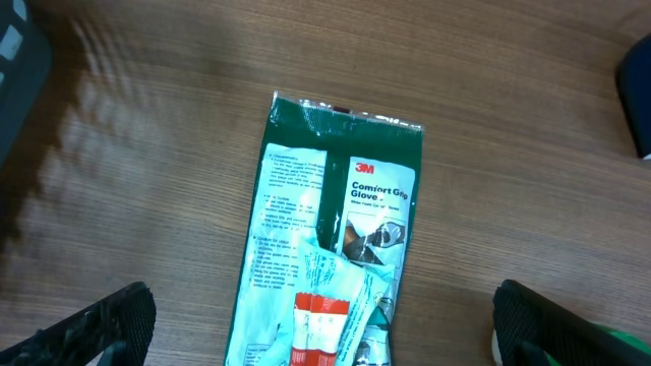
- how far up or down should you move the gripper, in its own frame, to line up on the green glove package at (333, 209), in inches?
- 2.5in down
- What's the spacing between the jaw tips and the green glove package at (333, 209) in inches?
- 6.8in
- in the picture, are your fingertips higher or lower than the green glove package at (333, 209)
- lower
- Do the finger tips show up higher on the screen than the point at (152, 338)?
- yes
